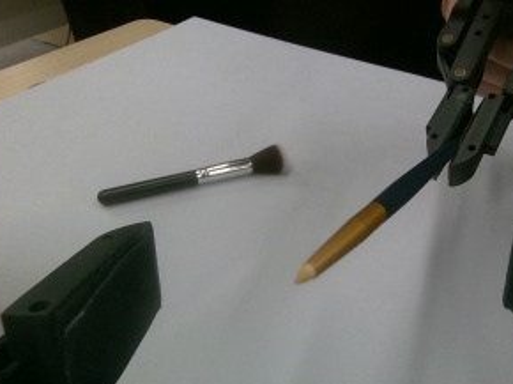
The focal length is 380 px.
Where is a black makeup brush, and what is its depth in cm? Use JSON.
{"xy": [191, 177], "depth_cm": 30.2}
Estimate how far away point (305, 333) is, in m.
0.226
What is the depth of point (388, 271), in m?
0.265
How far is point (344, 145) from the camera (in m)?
0.370
